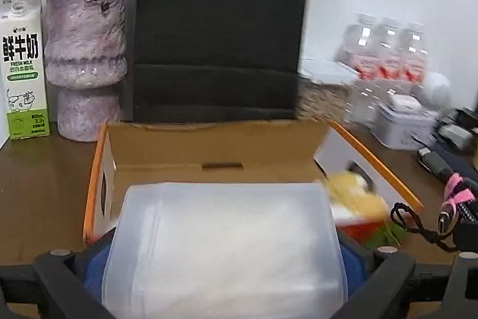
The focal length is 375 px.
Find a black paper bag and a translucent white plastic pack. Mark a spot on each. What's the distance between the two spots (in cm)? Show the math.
Black paper bag: at (221, 30), depth ≈ 51.8 cm
Translucent white plastic pack: at (224, 251), depth ≈ 11.7 cm
Gap across the image ≈ 19.1 cm
Depth gap = 51.8 - 11.7 = 40.1 cm
Total distance = √(gap across the image² + depth gap²) = √(19.1² + 40.1²) = 44.4 cm
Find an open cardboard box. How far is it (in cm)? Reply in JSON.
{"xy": [214, 151], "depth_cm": 50.9}
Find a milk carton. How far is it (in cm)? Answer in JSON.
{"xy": [24, 65], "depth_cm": 50.3}
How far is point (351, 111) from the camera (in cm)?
67.9
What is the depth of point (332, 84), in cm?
58.1
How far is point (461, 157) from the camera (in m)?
0.62
